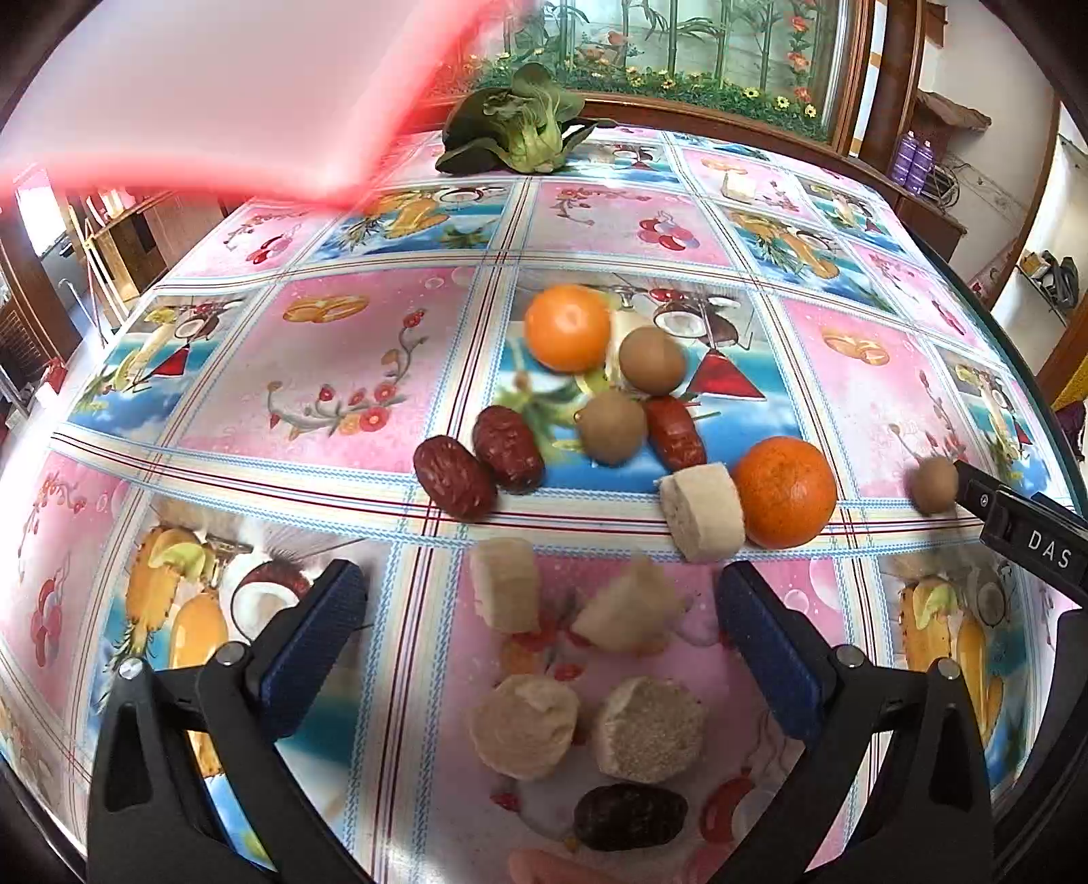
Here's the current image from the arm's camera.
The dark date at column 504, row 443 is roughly 17 mm across.
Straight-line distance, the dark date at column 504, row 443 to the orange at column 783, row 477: 81 mm.
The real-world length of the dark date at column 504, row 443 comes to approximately 30 mm.
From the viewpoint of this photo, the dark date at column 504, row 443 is 125 mm away.
